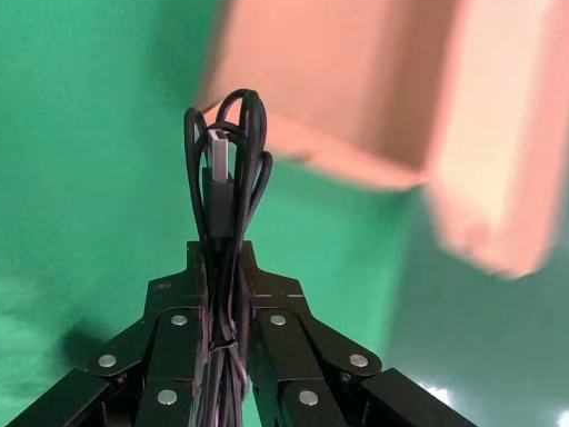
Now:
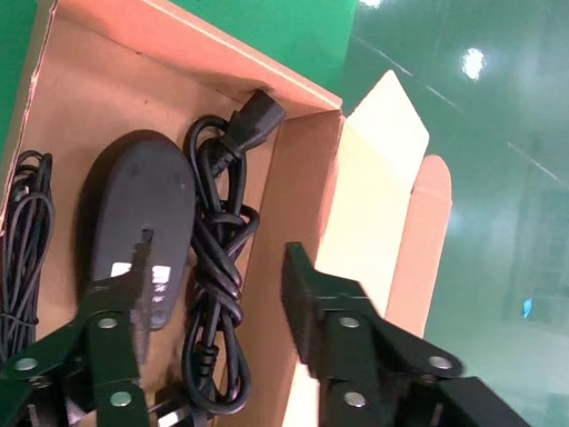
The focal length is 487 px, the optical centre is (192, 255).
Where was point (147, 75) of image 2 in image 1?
out of view
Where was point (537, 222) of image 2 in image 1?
out of view
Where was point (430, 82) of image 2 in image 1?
out of view
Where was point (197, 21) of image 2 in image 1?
out of view
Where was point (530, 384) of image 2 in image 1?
out of view
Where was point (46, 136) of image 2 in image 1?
out of view
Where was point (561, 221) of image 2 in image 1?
out of view
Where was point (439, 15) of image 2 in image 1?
out of view
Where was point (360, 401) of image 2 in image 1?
on the gripper
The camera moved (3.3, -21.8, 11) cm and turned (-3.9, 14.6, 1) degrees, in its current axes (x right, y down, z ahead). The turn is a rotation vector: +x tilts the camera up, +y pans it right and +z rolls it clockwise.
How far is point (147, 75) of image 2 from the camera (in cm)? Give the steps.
Match in image 1: out of view, so can't triangulate
Depth: about 27.0 cm
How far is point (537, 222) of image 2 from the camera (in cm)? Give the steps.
Match in image 1: out of view, so can't triangulate
Depth: about 58.8 cm
